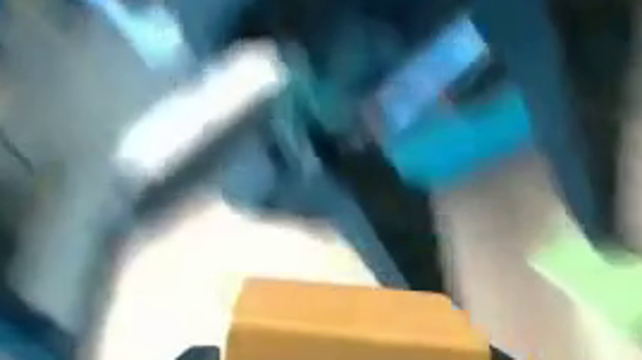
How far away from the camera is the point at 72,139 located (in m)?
4.18

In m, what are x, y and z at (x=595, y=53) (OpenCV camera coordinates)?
(0.070, -0.032, 0.208)

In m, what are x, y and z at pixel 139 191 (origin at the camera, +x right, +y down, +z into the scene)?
(-0.174, 0.012, 0.731)

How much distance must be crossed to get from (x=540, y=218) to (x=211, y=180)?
1.082 feet

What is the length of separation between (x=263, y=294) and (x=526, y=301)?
0.952ft

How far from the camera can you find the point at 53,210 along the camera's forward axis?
12.313ft

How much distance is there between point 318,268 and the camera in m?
0.49

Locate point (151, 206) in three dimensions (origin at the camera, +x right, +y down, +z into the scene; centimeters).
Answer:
(-15.4, 2.4, 69.2)

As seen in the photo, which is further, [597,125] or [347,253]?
[347,253]

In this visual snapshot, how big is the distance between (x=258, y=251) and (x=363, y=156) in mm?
299

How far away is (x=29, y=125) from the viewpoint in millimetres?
4230

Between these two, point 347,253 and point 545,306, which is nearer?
point 545,306

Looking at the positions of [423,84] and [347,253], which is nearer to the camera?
[423,84]

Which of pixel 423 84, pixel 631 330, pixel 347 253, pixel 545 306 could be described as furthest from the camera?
pixel 347 253

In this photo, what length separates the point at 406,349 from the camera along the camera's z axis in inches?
3.38

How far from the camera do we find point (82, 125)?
13.628 feet

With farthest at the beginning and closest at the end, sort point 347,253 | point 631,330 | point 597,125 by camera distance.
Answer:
point 347,253, point 631,330, point 597,125

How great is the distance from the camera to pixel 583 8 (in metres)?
0.21

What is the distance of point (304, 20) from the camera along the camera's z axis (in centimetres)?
23.8

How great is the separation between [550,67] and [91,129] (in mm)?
4094

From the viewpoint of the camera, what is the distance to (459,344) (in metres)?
0.09

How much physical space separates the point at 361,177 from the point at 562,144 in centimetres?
7.6

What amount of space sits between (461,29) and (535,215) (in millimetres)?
182
